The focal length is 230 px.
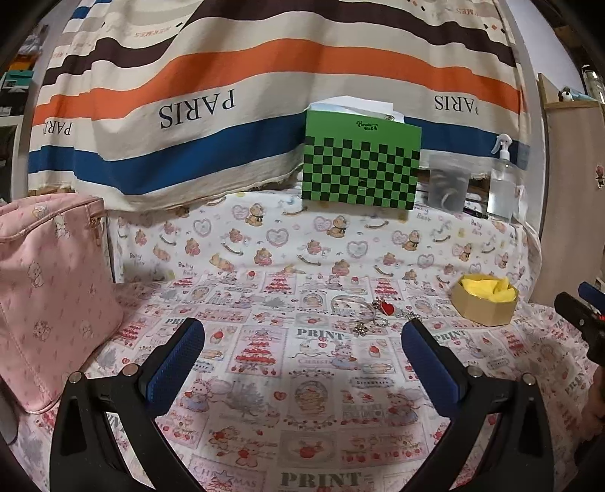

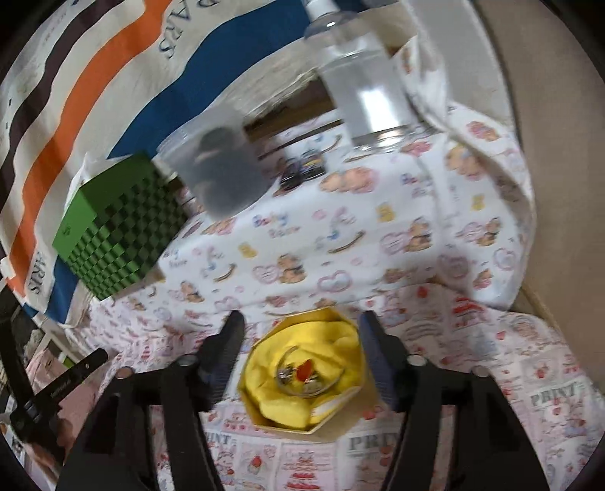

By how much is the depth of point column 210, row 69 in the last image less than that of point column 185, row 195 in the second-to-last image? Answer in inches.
5.8 inches.
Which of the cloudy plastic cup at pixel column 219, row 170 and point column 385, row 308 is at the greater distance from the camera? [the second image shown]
Point column 385, row 308.
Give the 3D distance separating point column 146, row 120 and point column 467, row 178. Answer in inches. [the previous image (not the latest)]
21.9 inches.
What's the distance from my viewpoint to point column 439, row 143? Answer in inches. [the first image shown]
15.9 inches.
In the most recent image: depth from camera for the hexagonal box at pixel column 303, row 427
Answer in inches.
5.1 inches.
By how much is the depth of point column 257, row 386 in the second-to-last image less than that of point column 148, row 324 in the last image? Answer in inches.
5.9 inches.
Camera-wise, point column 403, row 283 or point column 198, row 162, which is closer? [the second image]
Point column 198, row 162.
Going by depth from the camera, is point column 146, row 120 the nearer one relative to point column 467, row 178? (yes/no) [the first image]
Yes.
